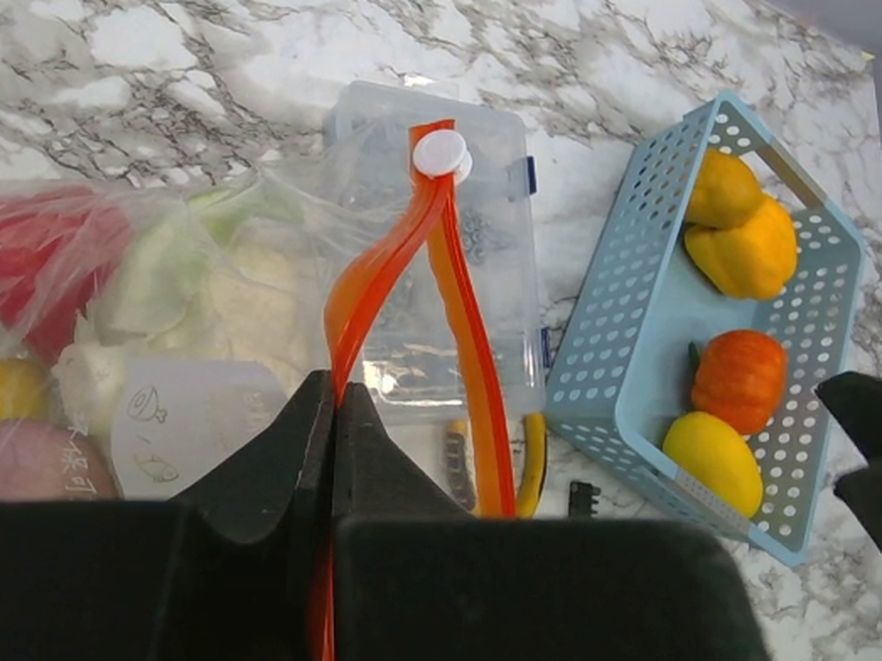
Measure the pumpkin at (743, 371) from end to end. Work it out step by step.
True span ≈ 7.2 cm
Opposite edges: (720, 419), (763, 334)
Apparent span = sqrt((763 - 720)^2 + (419 - 334)^2) = 95 px
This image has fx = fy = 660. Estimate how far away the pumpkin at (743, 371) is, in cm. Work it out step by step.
Depth = focal length * true span / apparent span = 660 * 7.2 / 95 = 50.0 cm
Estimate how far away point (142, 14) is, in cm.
37.9
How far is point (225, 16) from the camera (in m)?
0.403
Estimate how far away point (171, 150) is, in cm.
37.5
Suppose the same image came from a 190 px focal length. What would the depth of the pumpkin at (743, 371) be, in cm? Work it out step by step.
Depth = focal length * true span / apparent span = 190 * 7.2 / 95 = 14.4 cm
